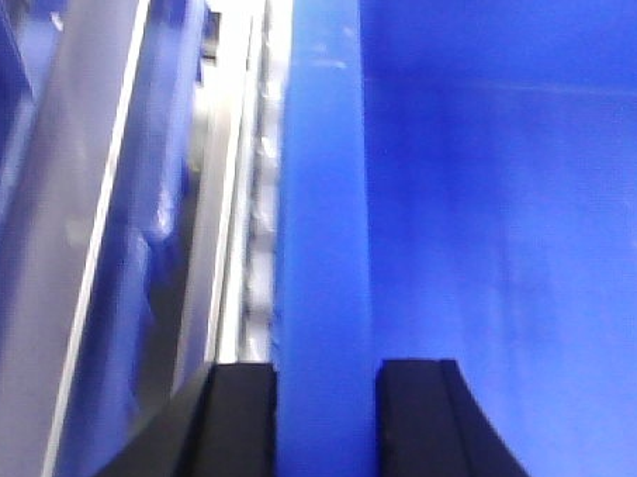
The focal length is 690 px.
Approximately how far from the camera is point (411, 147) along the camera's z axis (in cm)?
32.0

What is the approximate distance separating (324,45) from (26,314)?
6.76 inches

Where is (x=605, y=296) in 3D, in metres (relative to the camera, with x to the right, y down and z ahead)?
(0.121, 0.024, 0.297)

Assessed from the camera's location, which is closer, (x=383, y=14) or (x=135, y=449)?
(x=135, y=449)

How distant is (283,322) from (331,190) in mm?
26

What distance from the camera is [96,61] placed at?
312 millimetres

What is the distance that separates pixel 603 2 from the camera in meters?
0.282

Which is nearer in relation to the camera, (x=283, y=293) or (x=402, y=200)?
(x=283, y=293)

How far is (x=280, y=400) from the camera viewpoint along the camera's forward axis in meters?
0.098

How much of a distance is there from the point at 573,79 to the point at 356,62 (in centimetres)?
22.7

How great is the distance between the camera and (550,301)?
29.3 cm

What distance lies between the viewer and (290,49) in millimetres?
142

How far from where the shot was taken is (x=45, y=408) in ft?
0.797

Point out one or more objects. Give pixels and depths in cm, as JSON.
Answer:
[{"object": "grey metal rail", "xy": [93, 210], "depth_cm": 28.2}]

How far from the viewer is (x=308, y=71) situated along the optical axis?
13.8 centimetres

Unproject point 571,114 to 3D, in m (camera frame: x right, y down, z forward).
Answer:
(0.121, -0.059, 0.332)

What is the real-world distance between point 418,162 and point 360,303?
0.719ft

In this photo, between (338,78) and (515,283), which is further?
(515,283)
